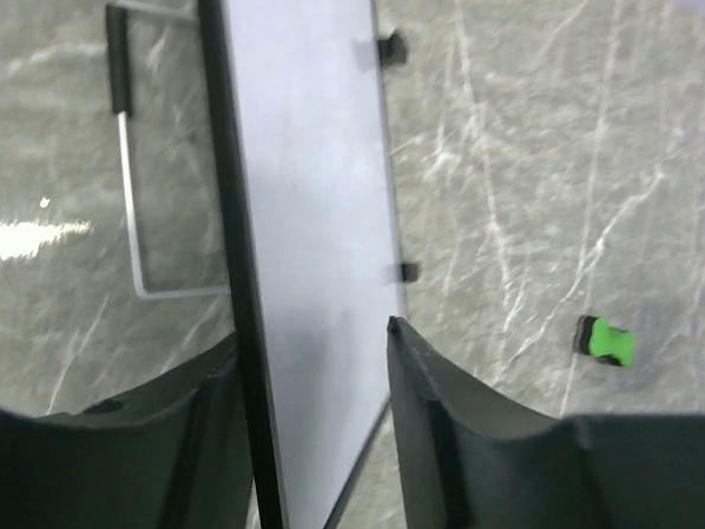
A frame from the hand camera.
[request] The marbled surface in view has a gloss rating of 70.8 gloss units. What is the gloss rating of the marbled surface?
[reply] The marbled surface has a gloss rating of 70.8 gloss units.
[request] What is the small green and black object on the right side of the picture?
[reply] A whiteboard eraser
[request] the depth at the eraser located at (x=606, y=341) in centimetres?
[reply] Roughly 44.2 cm.
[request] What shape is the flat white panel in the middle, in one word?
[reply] Rectangular
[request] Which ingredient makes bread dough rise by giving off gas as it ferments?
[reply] Yeast
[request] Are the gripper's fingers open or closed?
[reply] Open, with a gap between
